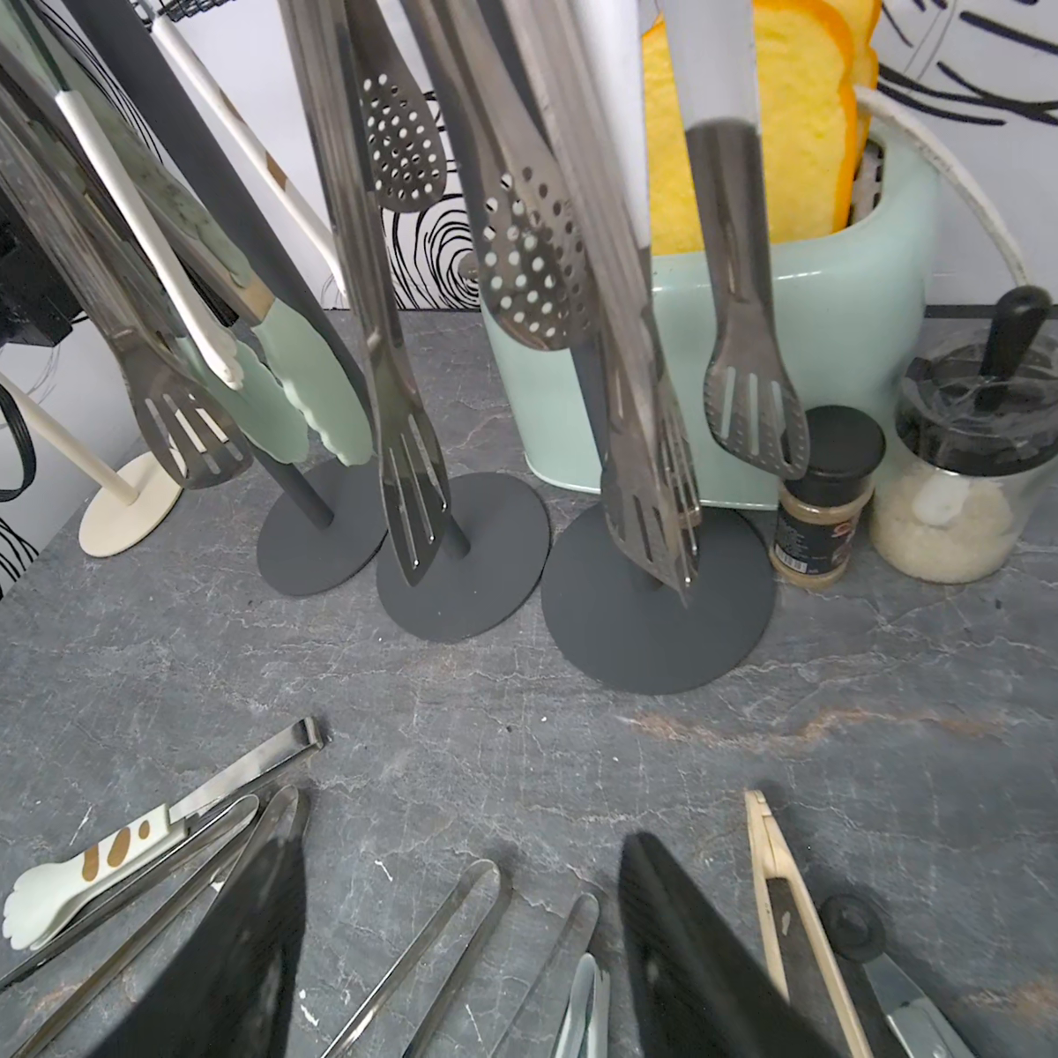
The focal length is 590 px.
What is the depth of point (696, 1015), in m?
0.067
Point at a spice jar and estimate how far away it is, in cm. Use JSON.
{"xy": [825, 501], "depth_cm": 27.8}
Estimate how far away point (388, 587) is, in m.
0.458
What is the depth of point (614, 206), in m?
0.122
